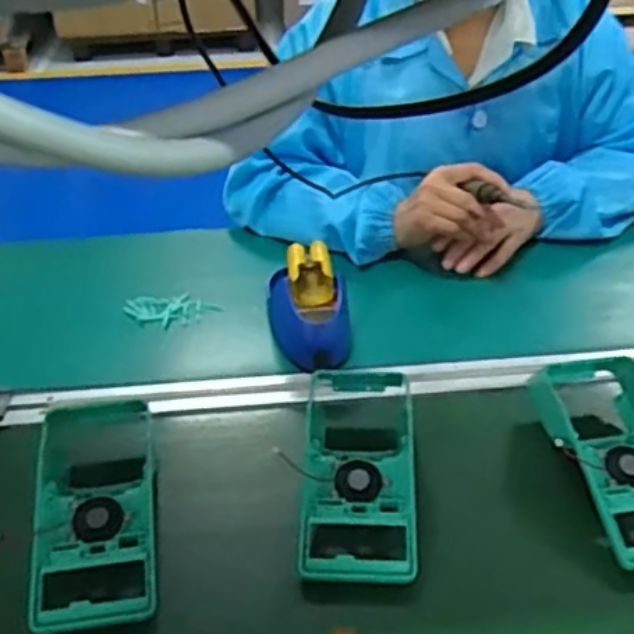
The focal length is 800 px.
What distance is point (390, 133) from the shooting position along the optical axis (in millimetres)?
985

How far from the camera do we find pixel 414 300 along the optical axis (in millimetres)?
851

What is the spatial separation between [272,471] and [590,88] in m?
0.633

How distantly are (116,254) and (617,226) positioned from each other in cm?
80.8

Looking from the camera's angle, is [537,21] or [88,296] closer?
[537,21]

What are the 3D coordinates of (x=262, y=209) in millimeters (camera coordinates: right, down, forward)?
(-64, -128, 951)

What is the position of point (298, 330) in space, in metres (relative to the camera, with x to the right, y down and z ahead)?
(-0.016, 0.012, 0.726)

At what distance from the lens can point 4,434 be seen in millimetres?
670

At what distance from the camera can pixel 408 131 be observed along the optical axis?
3.230 ft

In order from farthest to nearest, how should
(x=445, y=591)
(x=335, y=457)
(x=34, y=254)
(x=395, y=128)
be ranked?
(x=34, y=254)
(x=395, y=128)
(x=335, y=457)
(x=445, y=591)

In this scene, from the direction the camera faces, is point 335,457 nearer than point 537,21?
Yes

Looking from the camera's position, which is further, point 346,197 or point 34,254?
point 34,254

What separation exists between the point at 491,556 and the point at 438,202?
1.265 feet

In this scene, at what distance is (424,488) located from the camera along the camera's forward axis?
62.7cm

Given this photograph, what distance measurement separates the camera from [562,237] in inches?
35.77

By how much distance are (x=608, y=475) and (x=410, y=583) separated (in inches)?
6.80

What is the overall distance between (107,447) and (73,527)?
86mm

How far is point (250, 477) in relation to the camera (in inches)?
25.71

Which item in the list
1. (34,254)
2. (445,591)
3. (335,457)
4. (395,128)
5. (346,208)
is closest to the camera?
(445,591)

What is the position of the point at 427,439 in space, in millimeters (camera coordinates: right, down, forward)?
(91, 101, 667)

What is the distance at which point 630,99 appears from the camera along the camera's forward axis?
3.269 feet

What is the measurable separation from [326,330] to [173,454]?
0.589 feet

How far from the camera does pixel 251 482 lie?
2.123ft
